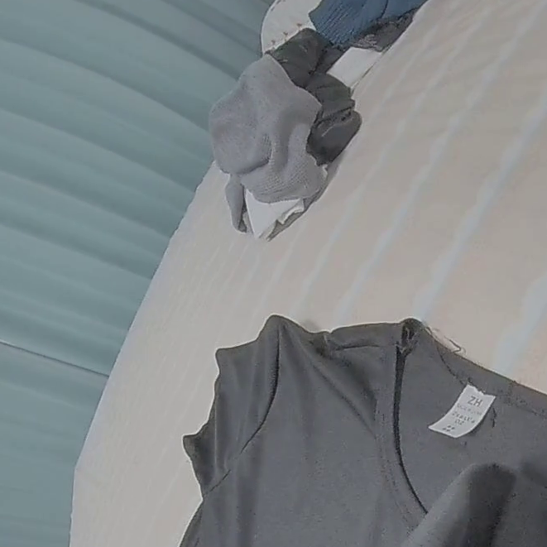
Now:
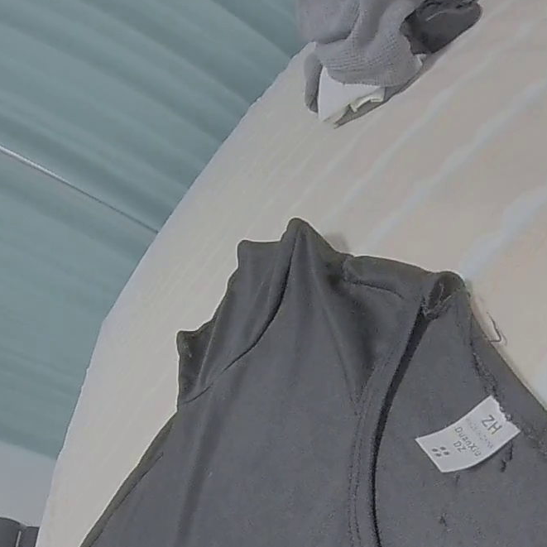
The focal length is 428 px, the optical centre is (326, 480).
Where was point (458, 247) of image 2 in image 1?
[407, 301]
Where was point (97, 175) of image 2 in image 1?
[40, 330]
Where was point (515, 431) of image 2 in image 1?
[492, 398]
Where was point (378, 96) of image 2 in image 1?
[299, 207]
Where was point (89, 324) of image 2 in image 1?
[60, 473]
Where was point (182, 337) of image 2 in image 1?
[188, 441]
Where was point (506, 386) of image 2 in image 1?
[476, 374]
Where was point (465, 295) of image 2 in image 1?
[425, 331]
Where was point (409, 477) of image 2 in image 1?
[429, 458]
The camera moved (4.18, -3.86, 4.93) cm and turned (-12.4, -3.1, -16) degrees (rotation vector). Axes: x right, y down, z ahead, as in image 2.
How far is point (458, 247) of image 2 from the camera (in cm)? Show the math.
Match in image 1: (407, 301)
Lens distortion: too large to triangulate
Estimated depth ≈ 18.2 cm
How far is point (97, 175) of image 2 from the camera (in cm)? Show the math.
Match in image 1: (40, 330)
Lens distortion: too large to triangulate
Estimated depth ≈ 123.3 cm
